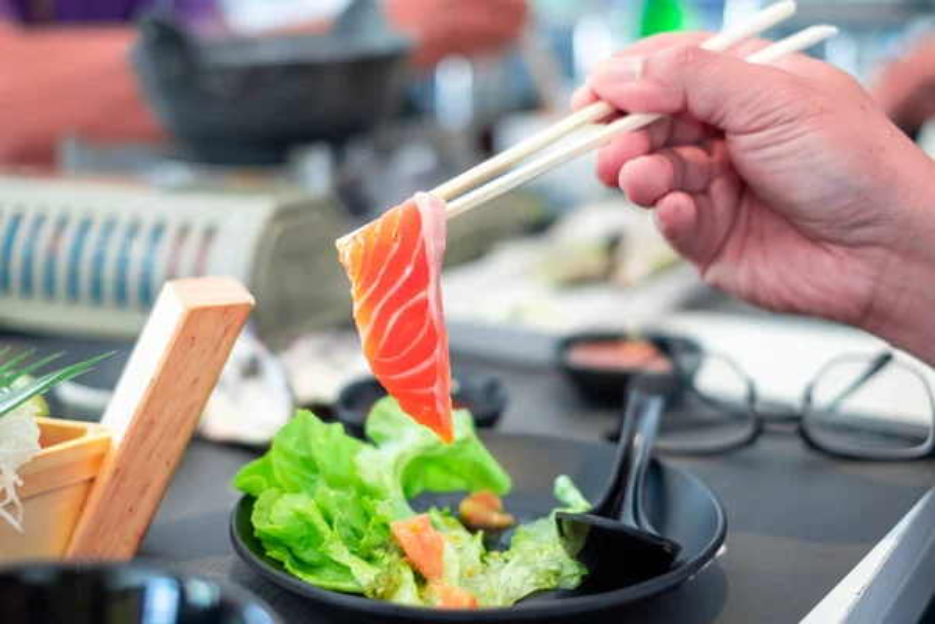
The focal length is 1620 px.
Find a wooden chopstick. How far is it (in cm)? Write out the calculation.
Location: (619, 128)
Endpoints: (448, 212), (834, 28)
Span in pixels = √((834 − 448)² + (212 − 28)²) = 428 px
Physical span ≈ 17.7 cm
Depth = focal length × physical span ÷ span in pixels = 1620 × 17.7 ÷ 428 = 67.0 cm
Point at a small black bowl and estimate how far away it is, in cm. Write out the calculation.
Location: (462, 397)
Endpoints: (332, 406), (505, 395)
Span in pixels = √((505 − 332)² + (406 − 395)²) = 173 px
Physical span ≈ 8.5 cm
Depth = focal length × physical span ÷ span in pixels = 1620 × 8.5 ÷ 173 = 79.6 cm
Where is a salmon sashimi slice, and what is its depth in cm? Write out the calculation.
Location: (405, 306)
Endpoints: (393, 209), (440, 437)
Span in pixels = √((440 − 393)² + (437 − 209)²) = 233 px
Physical span ≈ 8.9 cm
Depth = focal length × physical span ÷ span in pixels = 1620 × 8.9 ÷ 233 = 61.9 cm
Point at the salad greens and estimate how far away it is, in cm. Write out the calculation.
Location: (374, 493)
Endpoints: (237, 475), (583, 568)
Span in pixels = √((583 − 237)² + (568 − 475)²) = 358 px
Physical span ≈ 13.7 cm
Depth = focal length × physical span ÷ span in pixels = 1620 × 13.7 ÷ 358 = 62.0 cm
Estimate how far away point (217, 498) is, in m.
0.717
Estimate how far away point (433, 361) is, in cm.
61.5
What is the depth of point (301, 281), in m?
0.957
